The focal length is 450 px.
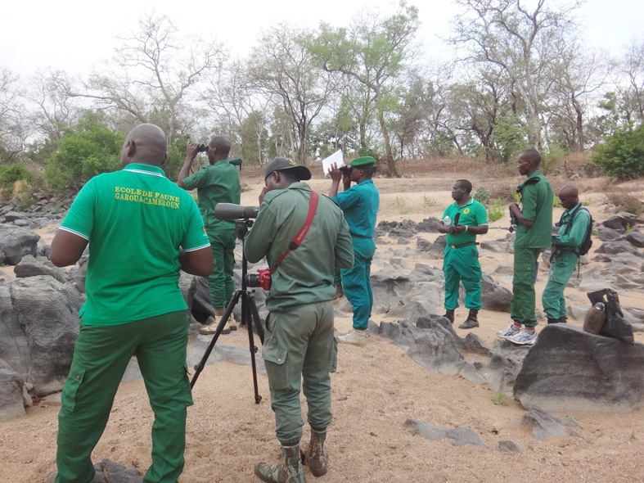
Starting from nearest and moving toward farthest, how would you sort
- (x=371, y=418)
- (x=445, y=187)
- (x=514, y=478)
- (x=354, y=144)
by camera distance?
(x=514, y=478)
(x=371, y=418)
(x=445, y=187)
(x=354, y=144)

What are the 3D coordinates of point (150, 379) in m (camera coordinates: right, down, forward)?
(-0.76, 0.61, 2.01)

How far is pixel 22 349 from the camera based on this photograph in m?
3.40

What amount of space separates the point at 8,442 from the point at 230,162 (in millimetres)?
2766

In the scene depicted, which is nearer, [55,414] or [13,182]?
[55,414]

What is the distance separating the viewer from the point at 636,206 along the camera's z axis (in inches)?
420

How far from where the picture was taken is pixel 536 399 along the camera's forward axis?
3209 millimetres

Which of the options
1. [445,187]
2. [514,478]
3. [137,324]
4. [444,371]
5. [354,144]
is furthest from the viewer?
[354,144]

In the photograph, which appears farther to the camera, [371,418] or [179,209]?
[371,418]

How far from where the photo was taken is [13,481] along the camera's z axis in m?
2.32

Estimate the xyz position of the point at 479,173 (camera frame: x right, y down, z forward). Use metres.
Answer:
(7.80, -3.33, 22.41)

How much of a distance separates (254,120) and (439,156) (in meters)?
15.1

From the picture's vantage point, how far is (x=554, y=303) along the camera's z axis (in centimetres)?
434

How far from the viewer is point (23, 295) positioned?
343 cm

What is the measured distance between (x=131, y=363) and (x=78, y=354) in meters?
2.00

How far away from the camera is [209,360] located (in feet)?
12.7

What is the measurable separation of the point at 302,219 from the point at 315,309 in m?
0.45

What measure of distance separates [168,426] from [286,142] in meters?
39.3

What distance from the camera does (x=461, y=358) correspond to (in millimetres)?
4039

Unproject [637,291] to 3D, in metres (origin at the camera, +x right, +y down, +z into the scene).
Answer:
(4.43, 0.71, 6.38)

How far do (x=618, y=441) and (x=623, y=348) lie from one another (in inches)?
27.0

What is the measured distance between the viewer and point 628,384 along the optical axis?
10.2 ft

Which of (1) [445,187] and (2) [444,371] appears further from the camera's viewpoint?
(1) [445,187]
